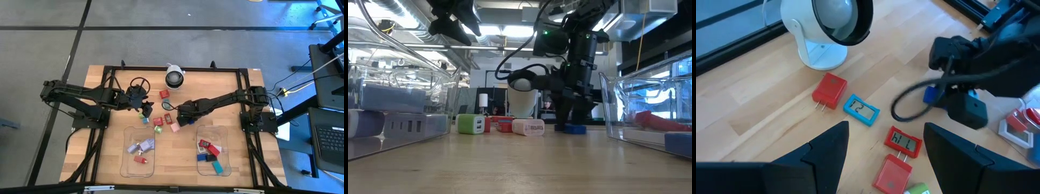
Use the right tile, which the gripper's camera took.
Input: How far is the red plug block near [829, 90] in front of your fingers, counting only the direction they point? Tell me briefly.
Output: Estimated 20.9 centimeters.
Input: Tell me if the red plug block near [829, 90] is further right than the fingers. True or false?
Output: False.
